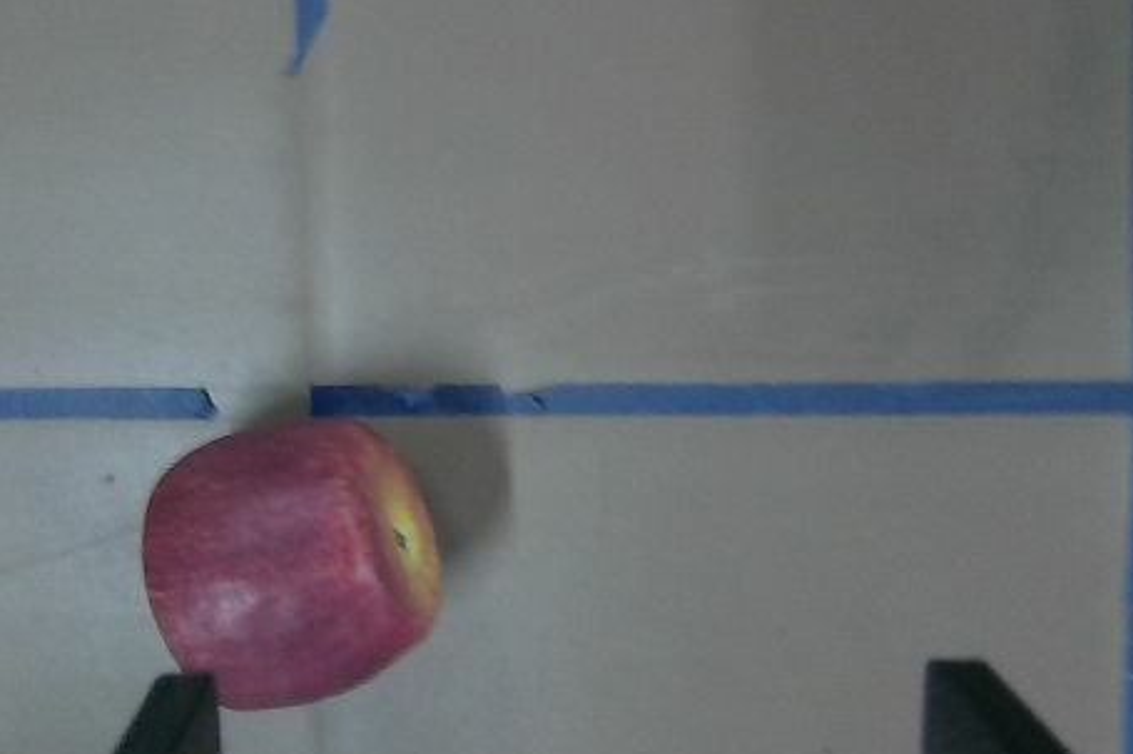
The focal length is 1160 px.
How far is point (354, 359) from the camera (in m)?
0.357
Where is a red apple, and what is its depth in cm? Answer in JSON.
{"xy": [287, 536], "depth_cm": 30.3}
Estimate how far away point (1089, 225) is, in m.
0.335
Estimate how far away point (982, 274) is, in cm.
33.9
